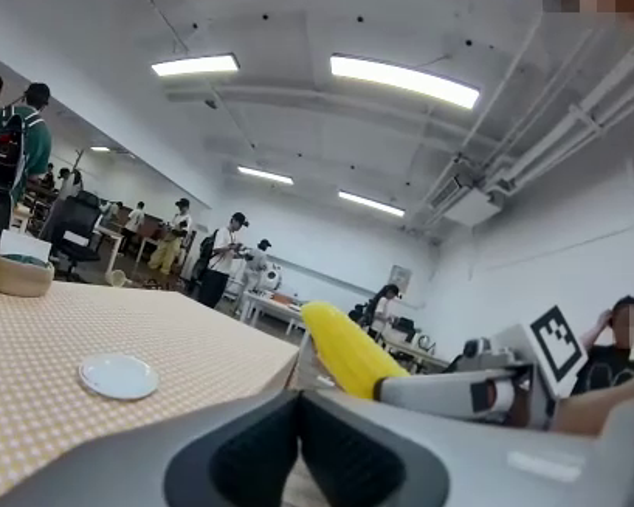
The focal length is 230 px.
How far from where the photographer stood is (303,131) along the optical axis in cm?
380.1

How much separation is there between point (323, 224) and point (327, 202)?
513mm

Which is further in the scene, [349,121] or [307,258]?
[307,258]

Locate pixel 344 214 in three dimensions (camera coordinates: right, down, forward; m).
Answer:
(0.653, -0.906, 5.456)

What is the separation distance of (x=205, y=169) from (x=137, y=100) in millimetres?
2357

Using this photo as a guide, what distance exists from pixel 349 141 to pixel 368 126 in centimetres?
52.6

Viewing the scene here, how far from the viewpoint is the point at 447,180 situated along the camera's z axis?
3245 mm

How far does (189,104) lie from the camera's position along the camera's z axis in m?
3.676

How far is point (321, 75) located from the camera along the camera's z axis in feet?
8.716

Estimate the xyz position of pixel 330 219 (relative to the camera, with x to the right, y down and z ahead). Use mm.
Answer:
(329, -796, 5452)

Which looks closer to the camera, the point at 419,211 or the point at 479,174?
the point at 479,174

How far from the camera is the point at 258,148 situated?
4696 millimetres

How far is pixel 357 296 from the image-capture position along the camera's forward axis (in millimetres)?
5207

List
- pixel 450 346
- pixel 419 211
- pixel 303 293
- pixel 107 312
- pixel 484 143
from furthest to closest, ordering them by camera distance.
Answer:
pixel 303 293 → pixel 419 211 → pixel 450 346 → pixel 484 143 → pixel 107 312

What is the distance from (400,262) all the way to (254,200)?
3763 mm

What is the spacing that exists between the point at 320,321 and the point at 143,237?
23.024 feet

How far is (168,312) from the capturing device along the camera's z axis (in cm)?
82.3

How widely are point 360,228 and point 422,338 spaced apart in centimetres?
274.0

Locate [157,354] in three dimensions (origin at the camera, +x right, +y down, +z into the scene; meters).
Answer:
(-0.398, 0.250, 0.475)

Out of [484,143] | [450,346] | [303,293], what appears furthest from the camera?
[303,293]

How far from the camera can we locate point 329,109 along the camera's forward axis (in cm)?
301.5

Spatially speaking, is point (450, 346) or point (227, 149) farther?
point (227, 149)

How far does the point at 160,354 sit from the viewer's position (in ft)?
1.590
